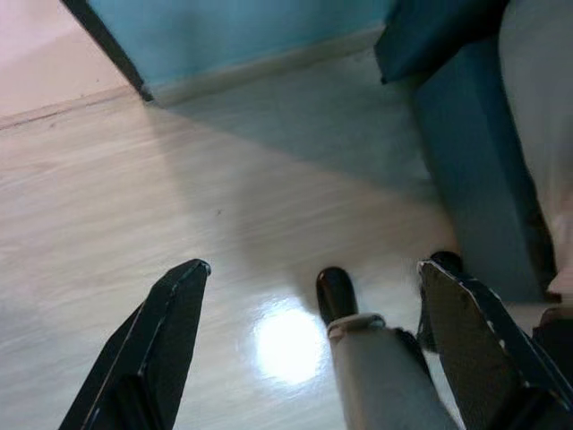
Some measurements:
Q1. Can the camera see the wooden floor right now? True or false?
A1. True

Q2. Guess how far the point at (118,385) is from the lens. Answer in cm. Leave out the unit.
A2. 6.4

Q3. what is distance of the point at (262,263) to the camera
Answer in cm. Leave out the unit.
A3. 63.9

